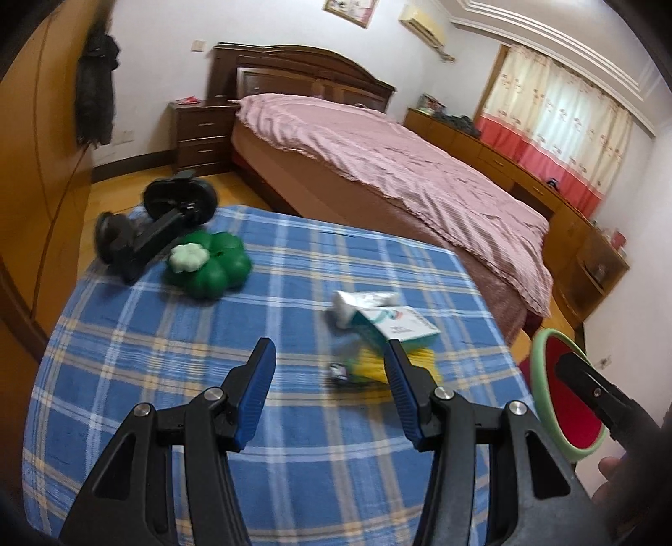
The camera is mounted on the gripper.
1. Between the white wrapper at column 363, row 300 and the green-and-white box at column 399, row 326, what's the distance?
~2.0 inches
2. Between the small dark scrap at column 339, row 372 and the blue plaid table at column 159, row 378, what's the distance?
~6.0 inches
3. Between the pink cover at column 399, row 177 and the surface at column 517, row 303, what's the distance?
~24.3 inches
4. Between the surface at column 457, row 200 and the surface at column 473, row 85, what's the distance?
~118.4 inches
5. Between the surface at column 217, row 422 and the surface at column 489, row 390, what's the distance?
~11.4 inches
